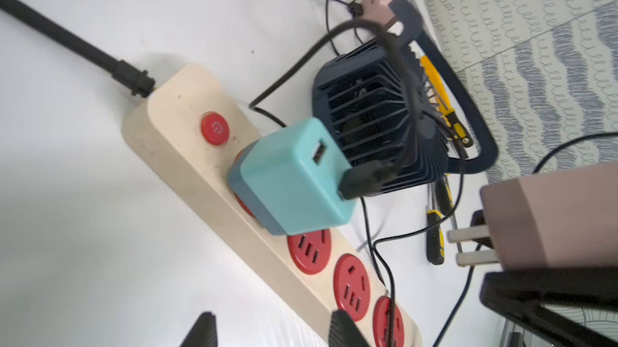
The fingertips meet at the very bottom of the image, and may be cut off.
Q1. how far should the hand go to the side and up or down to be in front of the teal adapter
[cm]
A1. 0.5 centimetres to the right and 2.6 centimetres up should do it.

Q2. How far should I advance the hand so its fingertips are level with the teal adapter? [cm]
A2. 4.5 centimetres more.

